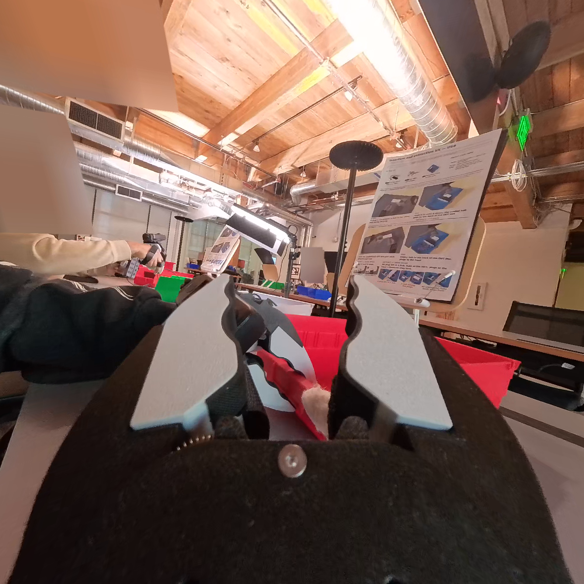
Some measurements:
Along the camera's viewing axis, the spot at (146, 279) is 1.1 m out.
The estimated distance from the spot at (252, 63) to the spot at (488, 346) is 3.9 m.
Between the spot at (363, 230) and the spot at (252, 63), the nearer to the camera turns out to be the spot at (363, 230).
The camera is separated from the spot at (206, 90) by 3.6 m.
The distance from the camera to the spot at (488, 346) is 1.6 m.
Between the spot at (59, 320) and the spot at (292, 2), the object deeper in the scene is the spot at (292, 2).
